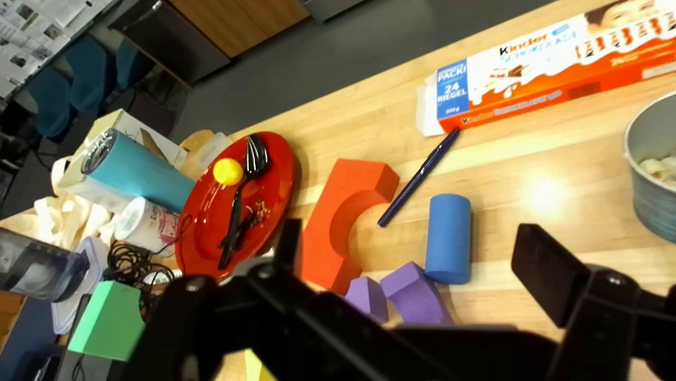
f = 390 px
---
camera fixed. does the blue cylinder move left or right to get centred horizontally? Left
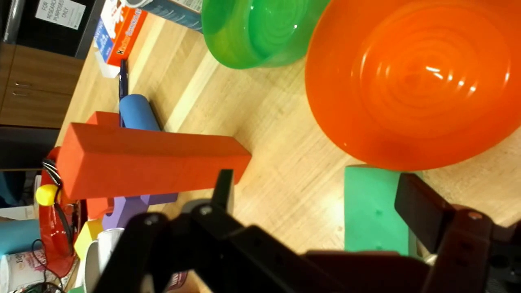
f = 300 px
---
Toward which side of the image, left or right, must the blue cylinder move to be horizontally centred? Right
